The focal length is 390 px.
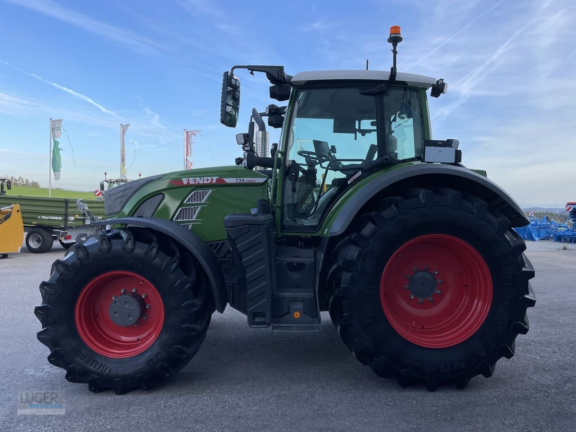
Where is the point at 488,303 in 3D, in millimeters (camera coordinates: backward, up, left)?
(-2797, -626, -1439)

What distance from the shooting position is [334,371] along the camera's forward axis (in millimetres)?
3062

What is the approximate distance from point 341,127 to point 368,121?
0.23 meters

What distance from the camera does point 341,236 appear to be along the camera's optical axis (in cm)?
303

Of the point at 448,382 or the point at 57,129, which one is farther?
the point at 57,129

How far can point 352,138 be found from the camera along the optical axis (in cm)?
321

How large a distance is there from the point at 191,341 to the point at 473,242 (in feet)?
6.99

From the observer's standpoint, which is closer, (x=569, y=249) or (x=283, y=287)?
(x=283, y=287)

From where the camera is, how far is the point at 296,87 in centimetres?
316

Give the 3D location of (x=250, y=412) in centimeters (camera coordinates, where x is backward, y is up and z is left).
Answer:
(-245, -123, 24)

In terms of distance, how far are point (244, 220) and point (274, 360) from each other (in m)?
1.27

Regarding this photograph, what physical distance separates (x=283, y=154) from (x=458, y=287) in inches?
66.8

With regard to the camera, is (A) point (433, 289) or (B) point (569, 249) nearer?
(A) point (433, 289)

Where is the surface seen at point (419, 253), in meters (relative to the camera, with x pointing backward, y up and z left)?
(-2.95, -0.28, -1.00)

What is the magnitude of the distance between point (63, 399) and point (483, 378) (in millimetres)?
3024

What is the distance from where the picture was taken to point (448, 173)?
2.79 m

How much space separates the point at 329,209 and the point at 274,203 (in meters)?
0.45

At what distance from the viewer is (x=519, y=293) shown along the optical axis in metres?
2.74

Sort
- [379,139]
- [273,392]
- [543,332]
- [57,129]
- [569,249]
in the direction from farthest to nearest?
1. [57,129]
2. [569,249]
3. [543,332]
4. [379,139]
5. [273,392]

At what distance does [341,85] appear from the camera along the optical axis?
314 cm

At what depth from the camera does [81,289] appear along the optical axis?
277 centimetres

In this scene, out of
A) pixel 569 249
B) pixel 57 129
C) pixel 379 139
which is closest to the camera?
pixel 379 139

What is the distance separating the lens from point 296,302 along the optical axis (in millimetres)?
2951
